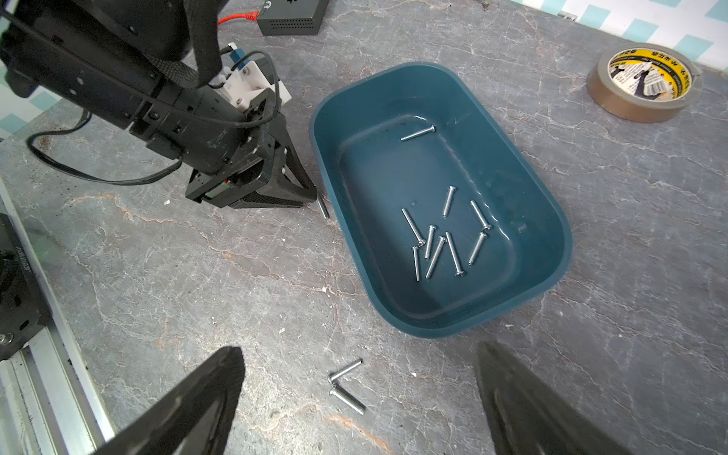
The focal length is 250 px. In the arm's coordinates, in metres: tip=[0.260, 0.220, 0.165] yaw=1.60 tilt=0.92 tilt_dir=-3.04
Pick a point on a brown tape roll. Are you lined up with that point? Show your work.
Brown tape roll: at (642, 83)
Going straight down, the gripper lands at: (377, 359)
Gap right in the picture ≈ 0.321 m
Gap up in the picture ≈ 0.272 m
Picture right, in the arm's axes = (cos(yaw), sin(yaw)) = (cos(1.60), sin(1.60)) = (-0.029, 1.000)
Picture up, in the arm's axes = (-sin(yaw), cos(yaw)) = (-1.000, -0.029)
Move = gap right × picture right + gap up × picture up = 0.321 × (-0.029, 1.000) + 0.272 × (-1.000, -0.029) = (-0.281, 0.313) m
Target = tip + move = (0.260, 0.220) + (-0.281, 0.313) = (-0.021, 0.533) m
Length of the move = √((-0.281)² + 0.313²) = 0.421 m
Lined up (within 0.02 m)? 0.421 ≥ 0.02, so no
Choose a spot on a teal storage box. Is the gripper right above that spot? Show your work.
Teal storage box: at (551, 221)
Going straight down, the gripper lands at: (377, 359)
Gap right in the picture ≈ 0.145 m
Gap up in the picture ≈ 0.094 m
Picture right, in the arm's axes = (cos(yaw), sin(yaw)) = (cos(1.60), sin(1.60)) = (-0.029, 1.000)
Picture up, in the arm's axes = (-sin(yaw), cos(yaw)) = (-1.000, -0.029)
Move = gap right × picture right + gap up × picture up = 0.145 × (-0.029, 1.000) + 0.094 × (-1.000, -0.029) = (-0.098, 0.142) m
Target = tip + move = (0.260, 0.220) + (-0.098, 0.142) = (0.162, 0.362) m
Length of the move = √((-0.098)² + 0.142²) = 0.173 m
Lined up (within 0.02 m)? 0.173 ≥ 0.02, so no
